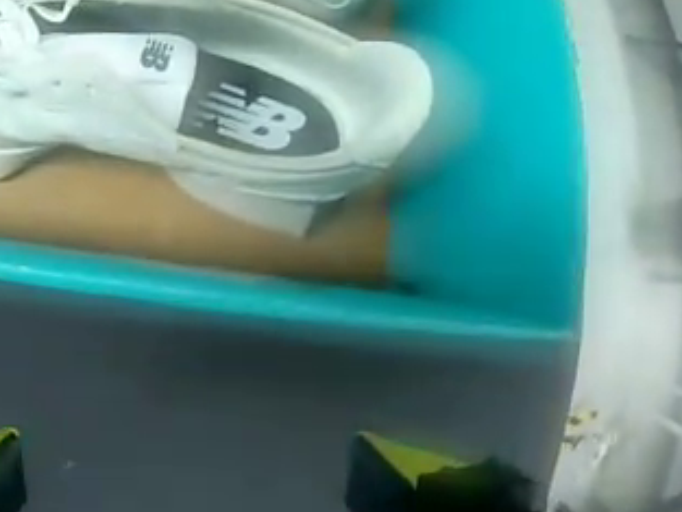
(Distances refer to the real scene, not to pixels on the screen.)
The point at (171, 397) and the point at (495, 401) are 0.251 m apart.
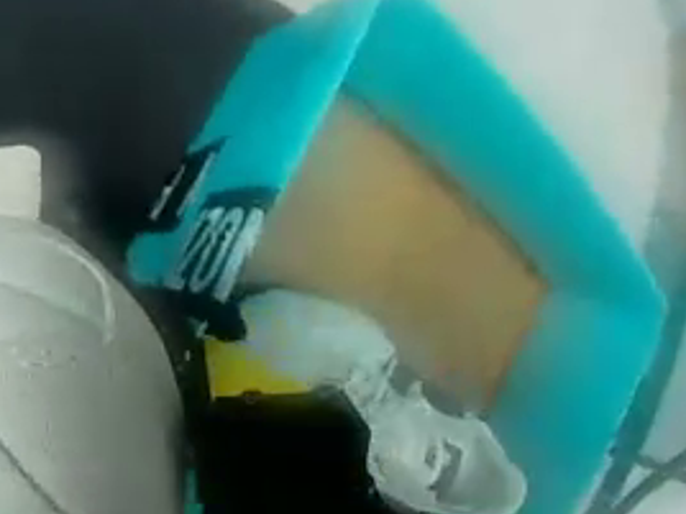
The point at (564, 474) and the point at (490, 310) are 0.175 m apart.
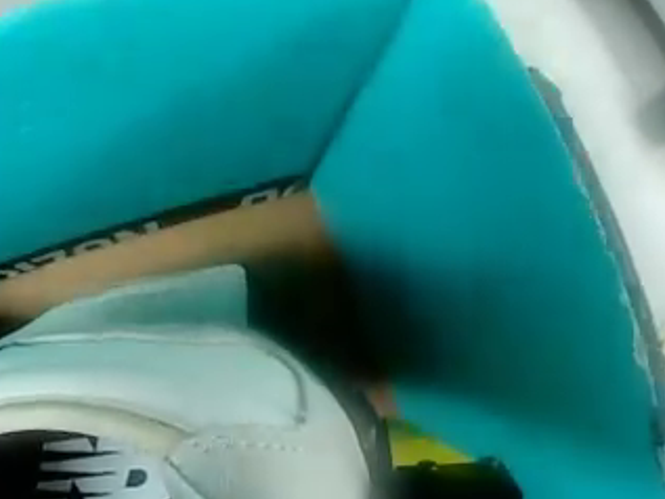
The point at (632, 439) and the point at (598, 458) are 0.015 m apart.
